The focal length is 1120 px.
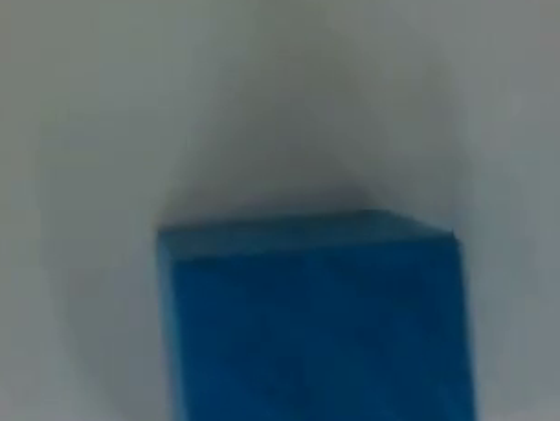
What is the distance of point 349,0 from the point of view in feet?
0.786

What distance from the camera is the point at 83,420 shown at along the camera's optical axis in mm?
233

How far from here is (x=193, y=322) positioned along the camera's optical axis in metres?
0.184

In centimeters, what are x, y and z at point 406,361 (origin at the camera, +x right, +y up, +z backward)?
(2.1, -2.5, -18.8)

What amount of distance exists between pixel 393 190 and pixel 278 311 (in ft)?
0.210

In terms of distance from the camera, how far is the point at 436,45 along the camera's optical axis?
242 millimetres

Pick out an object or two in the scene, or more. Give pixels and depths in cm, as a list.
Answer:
- blue cube [318,374]: 18.7 cm

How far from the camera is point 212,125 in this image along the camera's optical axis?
23.6 cm

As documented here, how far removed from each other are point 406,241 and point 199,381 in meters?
0.042

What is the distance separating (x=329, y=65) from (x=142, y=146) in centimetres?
4.3

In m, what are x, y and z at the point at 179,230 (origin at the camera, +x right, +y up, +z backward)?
(-0.021, -0.004, -0.232)

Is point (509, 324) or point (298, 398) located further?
point (509, 324)

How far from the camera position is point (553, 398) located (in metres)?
0.247

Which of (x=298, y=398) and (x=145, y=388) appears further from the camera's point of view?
(x=145, y=388)

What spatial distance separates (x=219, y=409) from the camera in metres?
0.185

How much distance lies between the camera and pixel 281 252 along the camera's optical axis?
18.7 cm

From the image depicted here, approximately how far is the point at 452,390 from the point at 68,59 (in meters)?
0.104

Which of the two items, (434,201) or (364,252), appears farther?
(434,201)
